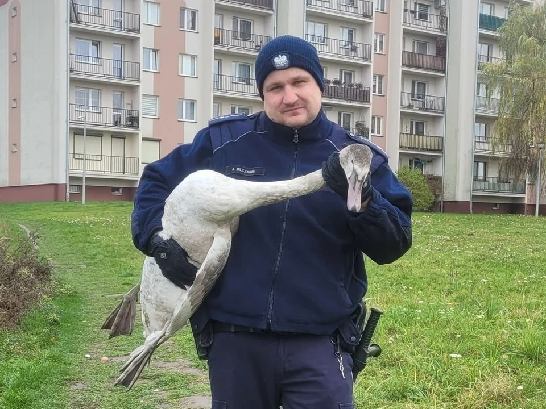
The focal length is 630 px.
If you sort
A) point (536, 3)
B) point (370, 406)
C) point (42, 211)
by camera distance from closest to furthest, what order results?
point (370, 406), point (42, 211), point (536, 3)

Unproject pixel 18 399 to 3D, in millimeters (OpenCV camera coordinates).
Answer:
(-1768, 1353, 4357)

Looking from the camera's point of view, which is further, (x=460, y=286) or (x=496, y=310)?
(x=460, y=286)

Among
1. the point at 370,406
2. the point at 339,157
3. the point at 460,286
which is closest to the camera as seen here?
the point at 339,157

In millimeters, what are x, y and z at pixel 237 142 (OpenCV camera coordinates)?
(-140, -243, 2474)

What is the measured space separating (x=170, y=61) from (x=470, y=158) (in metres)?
18.4

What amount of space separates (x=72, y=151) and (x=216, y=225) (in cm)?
2939

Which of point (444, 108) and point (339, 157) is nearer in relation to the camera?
point (339, 157)

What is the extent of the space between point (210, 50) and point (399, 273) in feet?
84.1

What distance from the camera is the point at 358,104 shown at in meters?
36.1

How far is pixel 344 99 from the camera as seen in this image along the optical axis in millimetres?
35743

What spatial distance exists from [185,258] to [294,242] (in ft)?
1.43

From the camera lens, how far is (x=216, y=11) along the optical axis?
111 ft

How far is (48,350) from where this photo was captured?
5411 millimetres

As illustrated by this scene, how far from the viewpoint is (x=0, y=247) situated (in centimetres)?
743

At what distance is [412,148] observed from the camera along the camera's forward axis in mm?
37581

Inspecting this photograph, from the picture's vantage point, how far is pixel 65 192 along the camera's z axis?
28.6m

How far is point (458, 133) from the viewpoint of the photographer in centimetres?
3753

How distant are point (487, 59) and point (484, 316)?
3688 cm

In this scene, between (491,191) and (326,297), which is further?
(491,191)

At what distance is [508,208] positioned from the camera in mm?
39995

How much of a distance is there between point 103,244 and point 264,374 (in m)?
10.6

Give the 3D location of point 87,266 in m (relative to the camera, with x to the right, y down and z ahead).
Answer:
(-3.04, 1.01, 10.29)
